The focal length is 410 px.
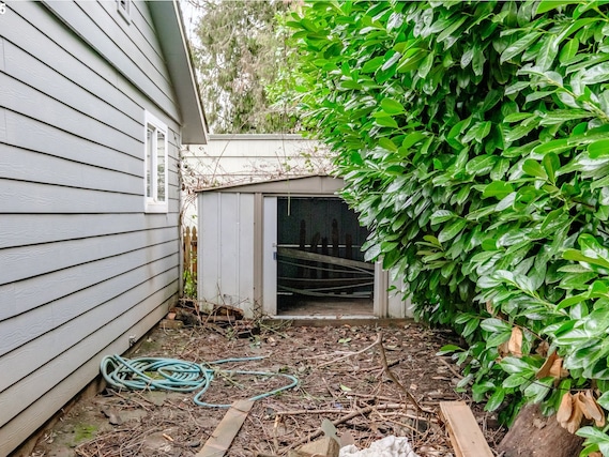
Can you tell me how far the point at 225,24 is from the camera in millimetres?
9432

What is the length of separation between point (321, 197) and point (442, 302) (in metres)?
2.97

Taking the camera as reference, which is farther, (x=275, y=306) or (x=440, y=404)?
(x=275, y=306)

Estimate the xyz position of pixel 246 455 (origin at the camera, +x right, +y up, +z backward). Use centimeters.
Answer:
(-34, -133, -242)

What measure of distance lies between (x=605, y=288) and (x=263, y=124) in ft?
29.6

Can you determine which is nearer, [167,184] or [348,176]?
[348,176]

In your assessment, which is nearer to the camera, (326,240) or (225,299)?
(225,299)

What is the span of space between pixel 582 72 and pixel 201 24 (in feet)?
31.8

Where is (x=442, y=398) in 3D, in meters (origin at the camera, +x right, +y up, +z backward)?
(1.03, -1.28, -3.12)

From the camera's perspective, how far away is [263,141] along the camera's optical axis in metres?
7.30

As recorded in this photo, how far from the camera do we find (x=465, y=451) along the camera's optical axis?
7.09 feet

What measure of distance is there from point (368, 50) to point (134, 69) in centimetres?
285

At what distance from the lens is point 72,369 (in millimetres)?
2928

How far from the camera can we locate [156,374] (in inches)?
145

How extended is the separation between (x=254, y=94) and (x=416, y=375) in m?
7.66

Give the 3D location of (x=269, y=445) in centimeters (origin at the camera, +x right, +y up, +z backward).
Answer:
(-22, -133, -254)

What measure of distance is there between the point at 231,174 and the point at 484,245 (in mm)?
5297

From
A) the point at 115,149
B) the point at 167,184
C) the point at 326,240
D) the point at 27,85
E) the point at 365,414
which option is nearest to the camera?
the point at 27,85

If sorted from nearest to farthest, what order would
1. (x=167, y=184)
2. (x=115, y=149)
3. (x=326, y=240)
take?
(x=115, y=149) < (x=167, y=184) < (x=326, y=240)

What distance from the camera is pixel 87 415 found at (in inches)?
115

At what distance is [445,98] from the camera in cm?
209

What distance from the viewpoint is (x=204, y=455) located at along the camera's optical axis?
237cm

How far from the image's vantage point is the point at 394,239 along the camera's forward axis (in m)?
2.69
